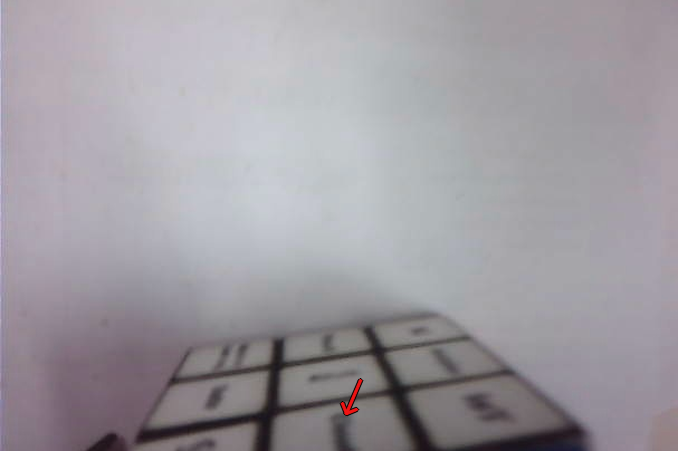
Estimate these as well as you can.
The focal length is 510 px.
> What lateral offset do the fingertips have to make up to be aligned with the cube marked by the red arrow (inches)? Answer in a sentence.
Laterally, the cube marked by the red arrow lies away from the gripper tips by 0.3 inches right.
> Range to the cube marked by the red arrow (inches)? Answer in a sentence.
The cube marked by the red arrow lies at roughly 2.7 inches from the camera.
